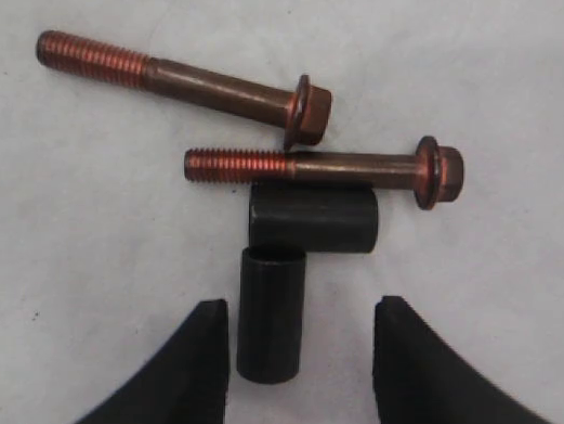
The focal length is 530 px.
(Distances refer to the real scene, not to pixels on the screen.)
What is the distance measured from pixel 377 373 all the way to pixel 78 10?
0.116 metres

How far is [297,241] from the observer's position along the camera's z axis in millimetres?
143

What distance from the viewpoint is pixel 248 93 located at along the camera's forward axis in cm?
13.9

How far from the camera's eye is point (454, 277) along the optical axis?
168 mm

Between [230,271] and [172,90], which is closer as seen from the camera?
[172,90]

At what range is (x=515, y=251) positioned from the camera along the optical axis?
168 mm

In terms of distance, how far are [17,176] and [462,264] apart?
0.132 meters

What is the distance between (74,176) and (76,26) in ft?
0.131

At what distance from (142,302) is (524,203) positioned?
0.392ft

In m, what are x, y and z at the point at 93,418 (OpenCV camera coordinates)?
(-0.026, 0.029, 0.078)

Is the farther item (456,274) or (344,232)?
(456,274)

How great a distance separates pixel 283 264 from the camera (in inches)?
5.63

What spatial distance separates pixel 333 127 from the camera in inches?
6.02

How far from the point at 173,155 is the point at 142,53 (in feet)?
0.094

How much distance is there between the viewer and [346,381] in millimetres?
172

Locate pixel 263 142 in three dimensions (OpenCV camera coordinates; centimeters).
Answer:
(-0.5, -2.0, 15.2)

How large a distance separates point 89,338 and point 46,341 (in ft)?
0.039

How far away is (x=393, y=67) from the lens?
15.1 centimetres

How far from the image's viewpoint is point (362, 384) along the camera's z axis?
0.173 meters

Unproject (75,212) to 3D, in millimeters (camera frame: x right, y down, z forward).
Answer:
(-57, 0, 150)

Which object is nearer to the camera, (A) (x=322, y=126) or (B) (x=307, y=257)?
(A) (x=322, y=126)
